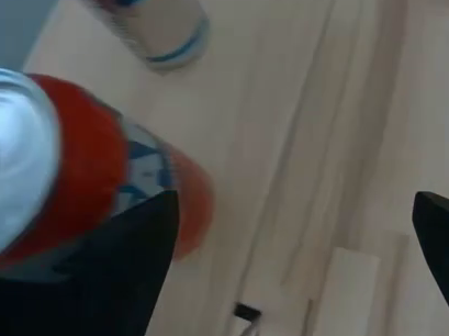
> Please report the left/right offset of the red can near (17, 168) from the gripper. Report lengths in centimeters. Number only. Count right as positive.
-7.2
